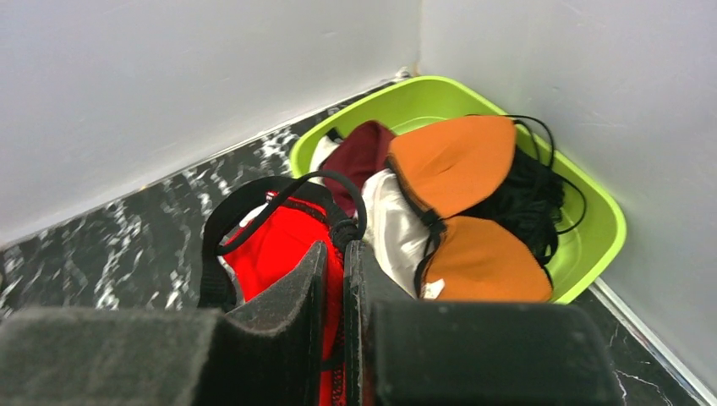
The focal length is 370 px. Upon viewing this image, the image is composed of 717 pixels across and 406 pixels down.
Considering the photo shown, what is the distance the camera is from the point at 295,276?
10.2cm

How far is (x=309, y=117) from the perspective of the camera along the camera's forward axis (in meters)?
0.635

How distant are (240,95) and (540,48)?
16.78 inches

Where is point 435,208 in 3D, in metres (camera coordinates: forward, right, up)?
(0.373, 0.078, -0.002)

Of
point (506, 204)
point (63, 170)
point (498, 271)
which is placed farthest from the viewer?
point (63, 170)

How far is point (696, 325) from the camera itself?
370 millimetres

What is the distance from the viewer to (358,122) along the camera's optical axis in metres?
0.521

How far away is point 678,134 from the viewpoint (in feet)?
1.048

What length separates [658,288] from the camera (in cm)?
39.4

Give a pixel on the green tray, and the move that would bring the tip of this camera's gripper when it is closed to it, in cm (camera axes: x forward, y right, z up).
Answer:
(610, 222), offset (23.8, 27.7, 0.0)

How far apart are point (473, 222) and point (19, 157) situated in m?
0.596

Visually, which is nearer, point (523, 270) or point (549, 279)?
point (523, 270)

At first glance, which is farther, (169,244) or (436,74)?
(436,74)

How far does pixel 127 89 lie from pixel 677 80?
2.019 feet

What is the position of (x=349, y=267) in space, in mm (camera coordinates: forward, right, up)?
(120, -3, -20)

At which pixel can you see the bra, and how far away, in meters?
[278, 245], 0.172 meters

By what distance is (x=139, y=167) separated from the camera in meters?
0.579

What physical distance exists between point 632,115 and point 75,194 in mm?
737

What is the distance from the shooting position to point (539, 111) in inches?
17.59
